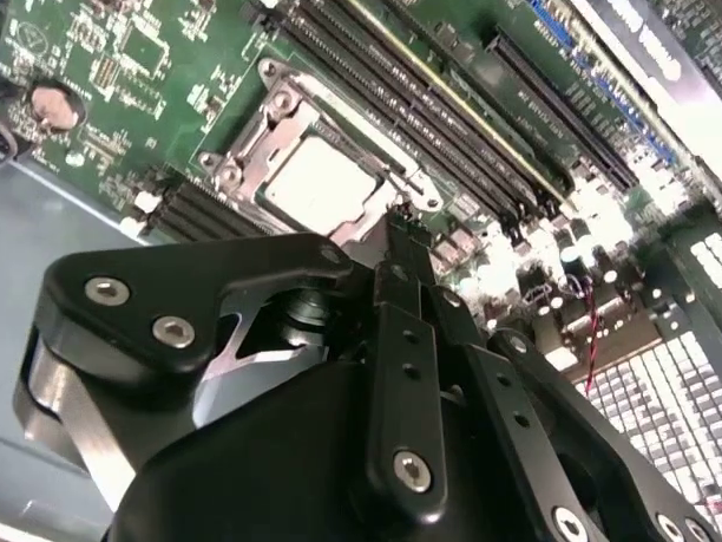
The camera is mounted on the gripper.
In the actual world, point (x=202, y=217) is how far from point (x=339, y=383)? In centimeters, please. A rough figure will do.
18 cm.
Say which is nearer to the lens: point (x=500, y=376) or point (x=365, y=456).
Point (x=365, y=456).
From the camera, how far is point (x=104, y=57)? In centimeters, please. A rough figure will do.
20 cm.
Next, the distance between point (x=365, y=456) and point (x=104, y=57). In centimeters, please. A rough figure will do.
21 cm.
